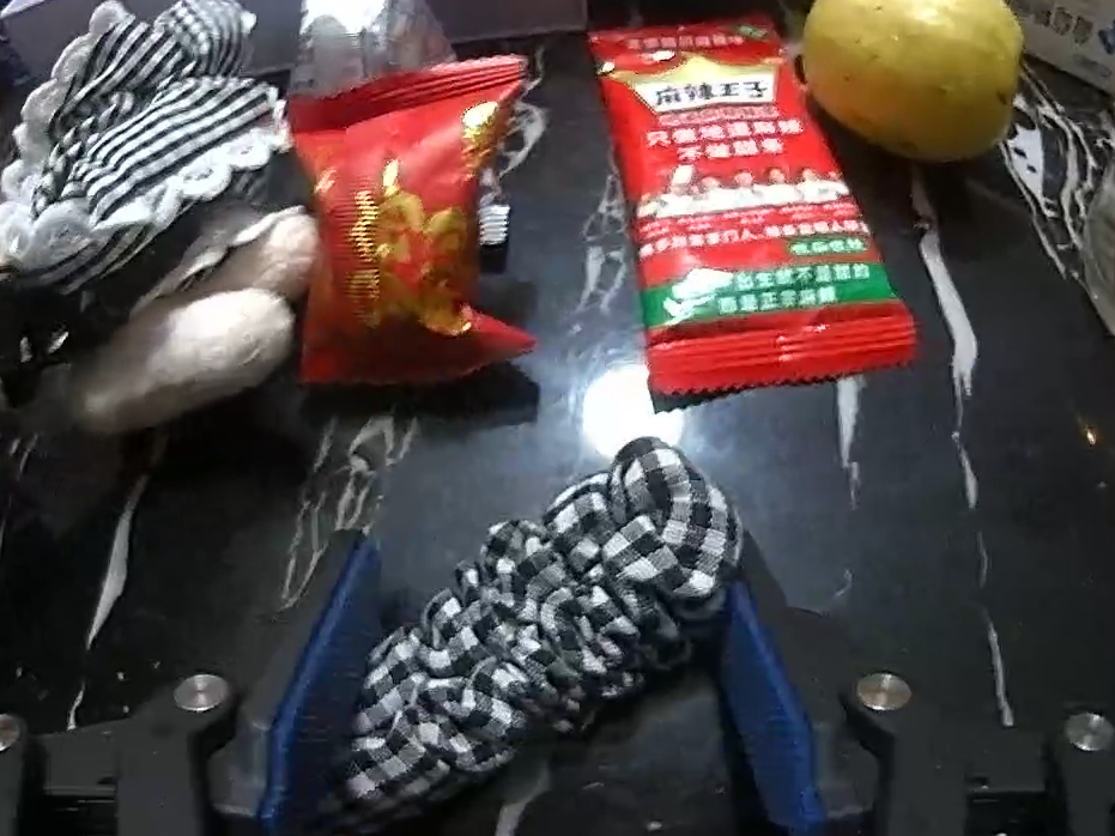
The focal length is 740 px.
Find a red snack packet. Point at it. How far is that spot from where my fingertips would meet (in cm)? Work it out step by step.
Where the fingertips would meet: at (548, 554), depth ≈ 12.9 cm
Red snack packet: at (393, 152), depth ≈ 13.4 cm
Ahead = object depth - fingertip depth = 13.4 - 12.9 = 0.5 cm
Right of the fingertips ≈ -2.9 cm
Down from the fingertips ≈ -7.4 cm
Distance = √(ahead² + right² + down²) = √(0.5² + (-2.9)² + (-7.4)²) = 8.0 cm
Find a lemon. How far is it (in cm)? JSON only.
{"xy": [913, 50], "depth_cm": 14.3}
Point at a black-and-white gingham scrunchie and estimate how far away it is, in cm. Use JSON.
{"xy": [593, 595], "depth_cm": 10.7}
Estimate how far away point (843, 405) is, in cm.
14.2
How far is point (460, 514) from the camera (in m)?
0.139
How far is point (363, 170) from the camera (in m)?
0.133
